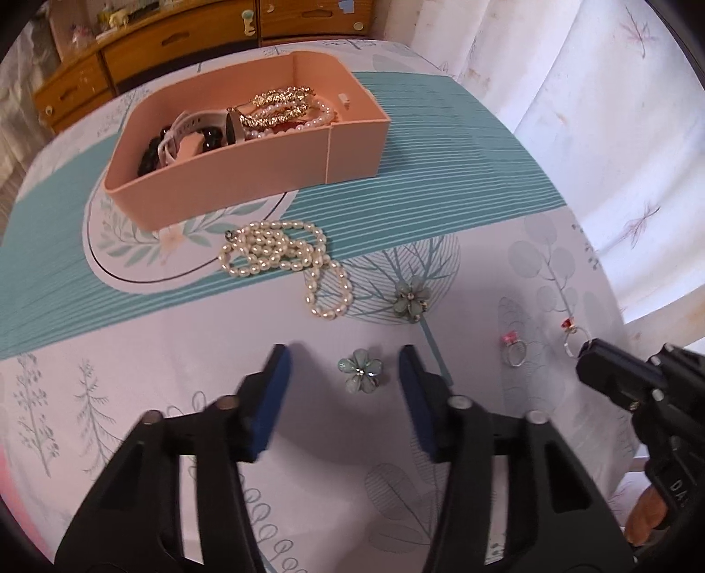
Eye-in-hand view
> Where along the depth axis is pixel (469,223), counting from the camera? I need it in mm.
Pixel (469,223) sits about 174 mm away.
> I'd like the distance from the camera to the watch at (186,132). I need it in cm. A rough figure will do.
Roughly 16 cm.
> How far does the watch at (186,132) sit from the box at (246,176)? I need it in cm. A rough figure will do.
Approximately 8 cm.
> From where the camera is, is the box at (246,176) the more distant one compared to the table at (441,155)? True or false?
False
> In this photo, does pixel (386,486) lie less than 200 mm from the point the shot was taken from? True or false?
True
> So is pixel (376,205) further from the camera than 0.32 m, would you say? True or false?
False
